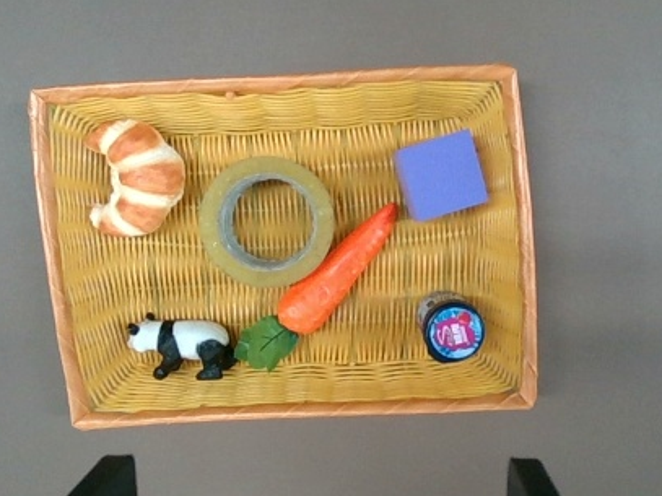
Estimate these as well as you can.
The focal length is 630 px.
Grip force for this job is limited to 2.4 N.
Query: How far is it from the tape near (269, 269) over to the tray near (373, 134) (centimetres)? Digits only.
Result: 15
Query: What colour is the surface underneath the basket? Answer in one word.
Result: Grey
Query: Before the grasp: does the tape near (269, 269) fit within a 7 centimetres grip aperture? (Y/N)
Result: N.
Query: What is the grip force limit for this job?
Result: 2.4 N
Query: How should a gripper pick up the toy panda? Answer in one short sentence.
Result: Close the fingers gently across the middle of its body and lift straight up.
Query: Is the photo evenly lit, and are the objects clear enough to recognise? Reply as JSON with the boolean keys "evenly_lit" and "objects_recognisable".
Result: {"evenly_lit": true, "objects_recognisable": true}
